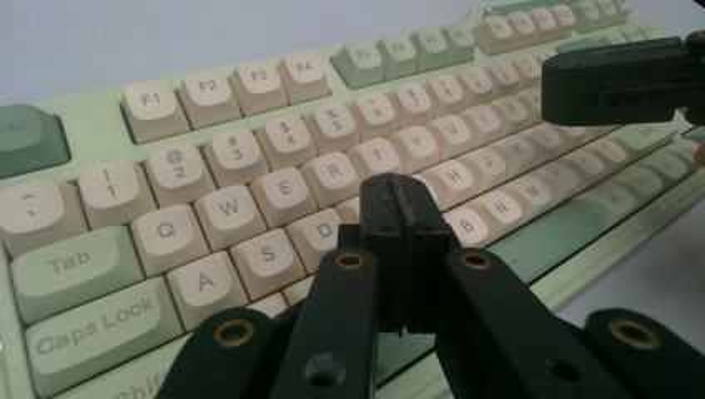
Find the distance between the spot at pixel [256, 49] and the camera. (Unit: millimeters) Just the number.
201
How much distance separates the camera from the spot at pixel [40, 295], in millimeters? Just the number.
88
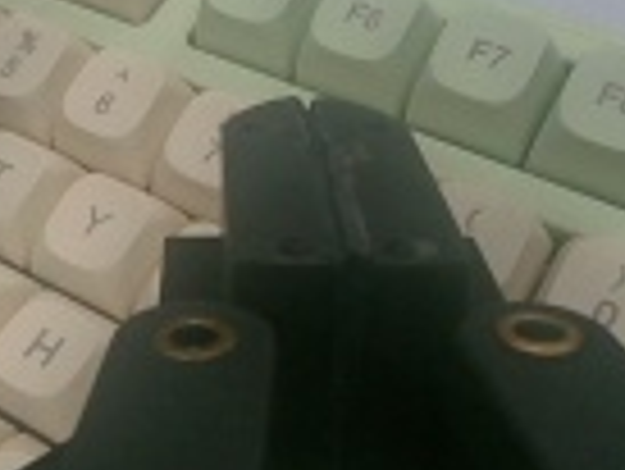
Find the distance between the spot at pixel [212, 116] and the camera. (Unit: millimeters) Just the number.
142
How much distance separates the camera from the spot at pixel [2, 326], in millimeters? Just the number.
132
